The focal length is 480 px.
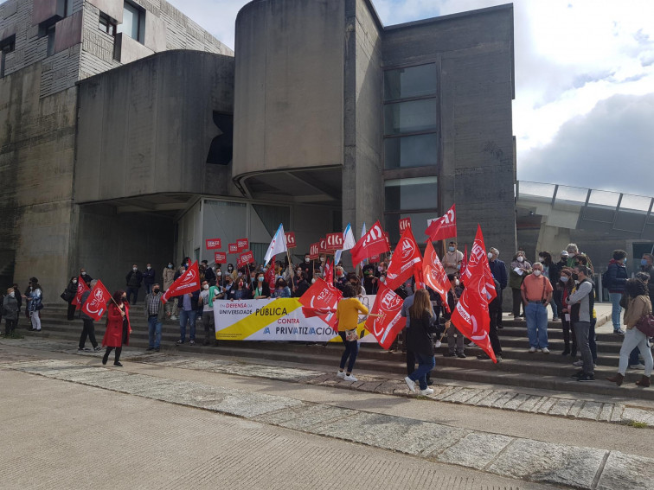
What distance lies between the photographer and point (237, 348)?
1249 cm

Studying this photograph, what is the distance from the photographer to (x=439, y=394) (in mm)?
7770

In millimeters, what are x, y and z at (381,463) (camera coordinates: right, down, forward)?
(534, 2161, 4754)

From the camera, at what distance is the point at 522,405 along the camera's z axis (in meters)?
7.00

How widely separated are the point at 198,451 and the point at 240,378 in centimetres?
424

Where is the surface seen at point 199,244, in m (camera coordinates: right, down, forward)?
(-5.53, -0.04, 20.86)

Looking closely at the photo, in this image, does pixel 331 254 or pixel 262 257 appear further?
pixel 262 257

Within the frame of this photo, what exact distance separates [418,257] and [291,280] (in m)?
5.85

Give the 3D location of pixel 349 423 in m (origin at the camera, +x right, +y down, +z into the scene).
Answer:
(0.29, 2.26, 6.08)

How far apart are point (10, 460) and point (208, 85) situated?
62.1 feet

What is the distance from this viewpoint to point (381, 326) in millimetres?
9617

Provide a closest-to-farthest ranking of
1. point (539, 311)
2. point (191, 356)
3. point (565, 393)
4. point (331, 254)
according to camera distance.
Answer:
point (565, 393) < point (539, 311) < point (191, 356) < point (331, 254)

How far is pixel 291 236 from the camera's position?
50.1 ft

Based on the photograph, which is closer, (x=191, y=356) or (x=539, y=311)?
(x=539, y=311)

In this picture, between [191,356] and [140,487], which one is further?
[191,356]

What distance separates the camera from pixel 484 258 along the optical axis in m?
8.73

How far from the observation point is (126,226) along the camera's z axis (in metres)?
25.4

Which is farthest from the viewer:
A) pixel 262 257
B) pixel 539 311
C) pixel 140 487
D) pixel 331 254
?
pixel 262 257

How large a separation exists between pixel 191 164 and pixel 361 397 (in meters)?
15.6

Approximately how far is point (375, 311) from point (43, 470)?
643 cm

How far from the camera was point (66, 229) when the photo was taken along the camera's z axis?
23203 millimetres

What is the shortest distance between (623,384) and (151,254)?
2399cm

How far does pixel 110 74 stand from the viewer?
22703mm
